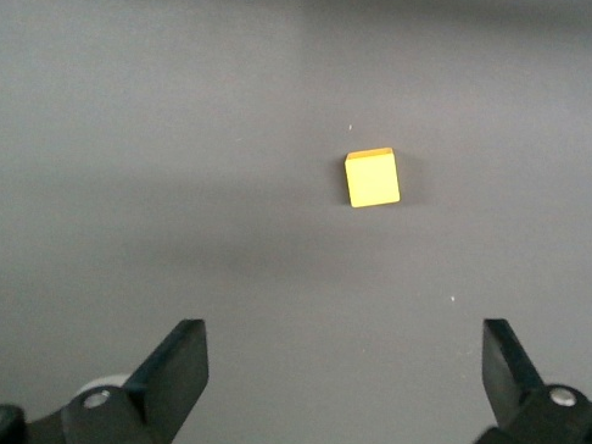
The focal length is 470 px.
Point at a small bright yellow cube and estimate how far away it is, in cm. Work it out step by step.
Position in the image: (372, 178)
Opposite edges: (368, 150), (375, 204)
Size in the image = sqrt((375 - 368)**2 + (204 - 150)**2) = 54 px
Real size ~ 5.8 cm
Distance = focal length * real size / size in the image = 470 * 5.8 / 54 = 50.5 cm
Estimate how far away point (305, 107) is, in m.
0.524
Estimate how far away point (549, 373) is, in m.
0.578
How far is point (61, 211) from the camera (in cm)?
54.5
